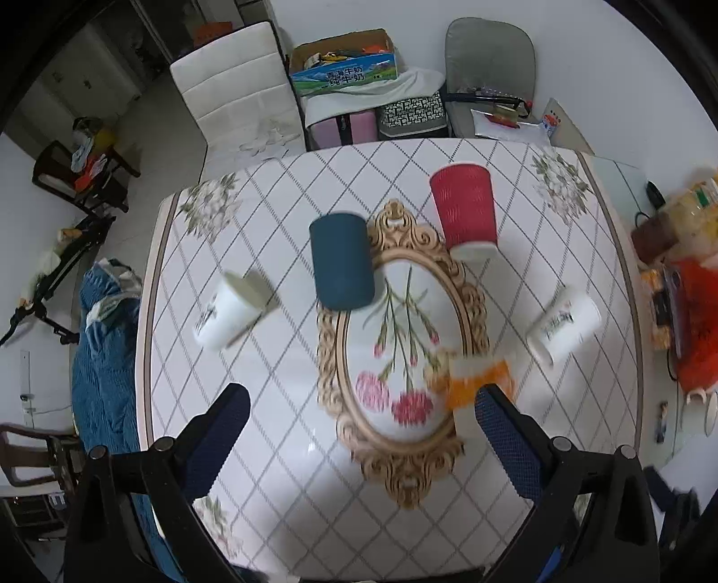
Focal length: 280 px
[request] What is the Euclidean distance between the spot at 399,283 and the spot at 183,411, in m? Reply in plain English.
[reply] Somewhere around 0.375 m.
[request] Give the depth of the spot at 492,176 relative to the camera. Answer in m. Reply in plain English.
[reply] Its depth is about 0.378 m.
[request] In this picture, how far from the camera is the spot at 183,411, in m? Reply in plain English.
[reply] It's roughly 0.336 m from the lens.
